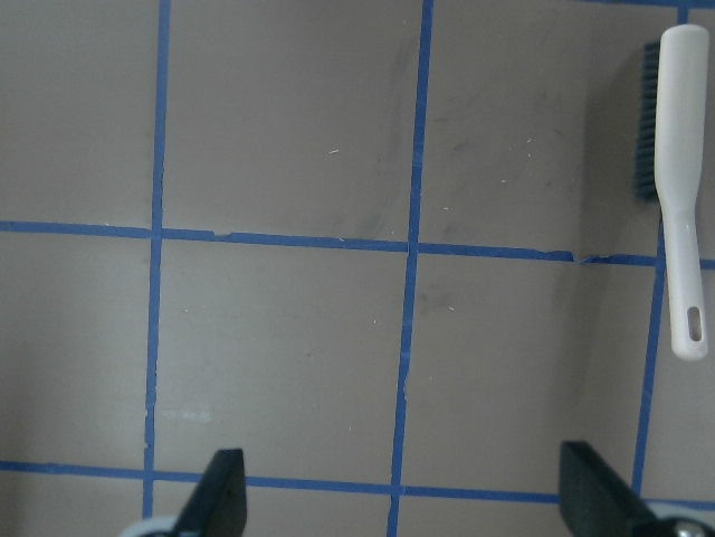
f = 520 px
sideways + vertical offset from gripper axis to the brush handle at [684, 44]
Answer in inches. The gripper should go 10.0 in right and 8.5 in up.
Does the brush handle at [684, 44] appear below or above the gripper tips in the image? In the image, the brush handle at [684, 44] is above the gripper tips.
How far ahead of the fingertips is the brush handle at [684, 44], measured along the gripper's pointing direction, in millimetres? Approx. 292 mm.
